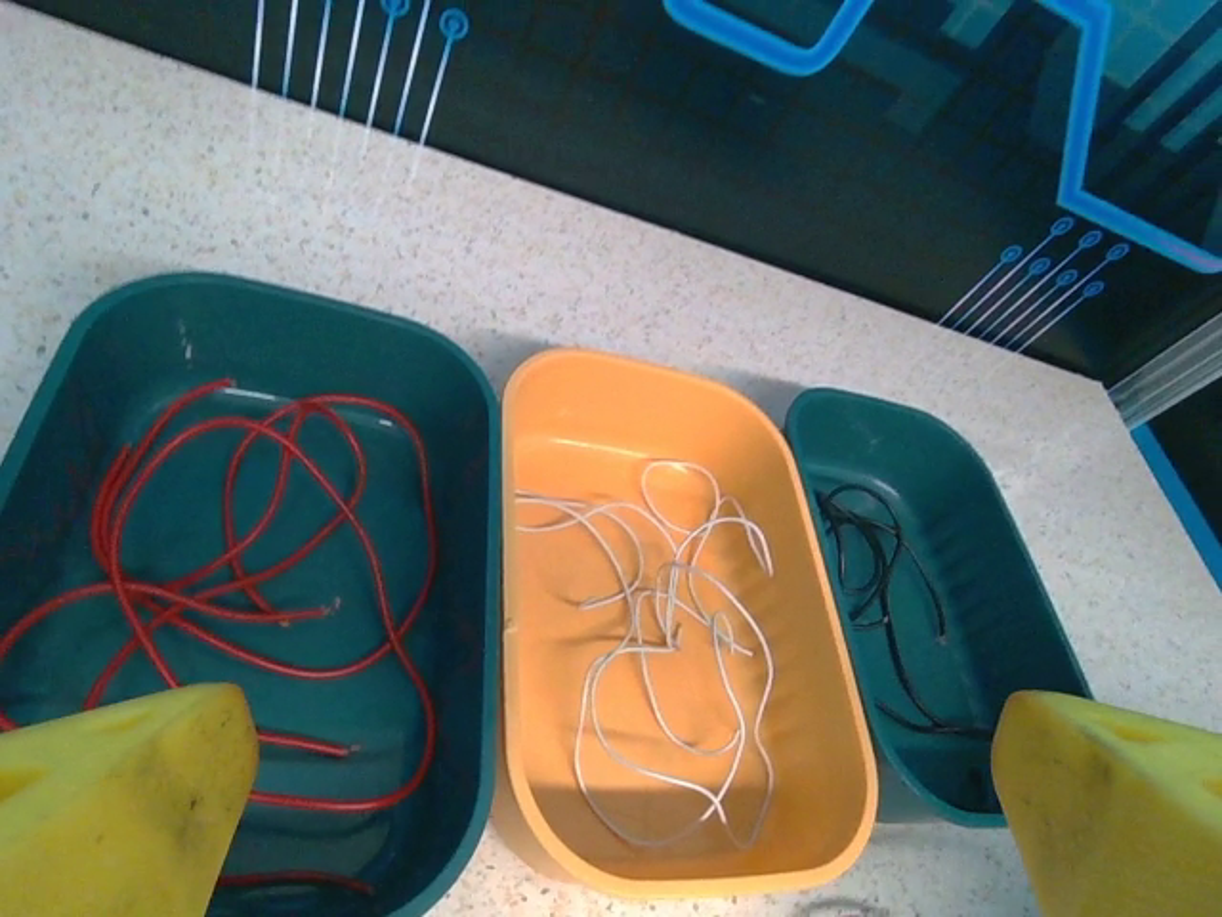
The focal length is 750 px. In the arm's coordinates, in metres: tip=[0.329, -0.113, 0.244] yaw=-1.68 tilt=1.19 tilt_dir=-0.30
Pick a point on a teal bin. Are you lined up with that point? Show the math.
Teal bin: at (163, 335)
Where the gripper would land if it went straight down: below the image
Offset right in the image ≈ -0.125 m
Offset up in the image ≈ 0.201 m
Image right, in the arm's axes = (cos(yaw), sin(yaw)) = (cos(-1.68), sin(-1.68)) = (-0.109, -0.994)
Image up, in the arm's axes = (-sin(yaw), cos(yaw)) = (0.994, -0.109)
Move = offset right × image right + offset up × image up = -0.125 × (-0.109, -0.994) + 0.201 × (0.994, -0.109) = (0.213, 0.102) m
Goal = tip + move = (0.329, -0.113) + (0.213, 0.102) = (0.542, -0.011) m
Length of the move = √(0.213² + 0.102²) = 0.236 m
Lined up (within 0.02 m)? 0.236 ≥ 0.02, so no
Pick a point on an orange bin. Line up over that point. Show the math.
Orange bin: at (587, 415)
Where the gripper would land if it went straight down: below the image
Offset right in the image ≈ 0.073 m
Offset up in the image ≈ 0.239 m
Image right, in the arm's axes = (cos(yaw), sin(yaw)) = (cos(-1.68), sin(-1.68)) = (-0.109, -0.994)
Image up, in the arm's axes = (-sin(yaw), cos(yaw)) = (0.994, -0.109)
Move = offset right × image right + offset up × image up = 0.073 × (-0.109, -0.994) + 0.239 × (0.994, -0.109) = (0.230, -0.099) m
Goal = tip + move = (0.329, -0.113) + (0.230, -0.099) = (0.559, -0.212) m
Length of the move = √(0.230² + (-0.099)²) = 0.250 m
Lined up before moving (within 0.02 m)? 0.250 ≥ 0.02, so no
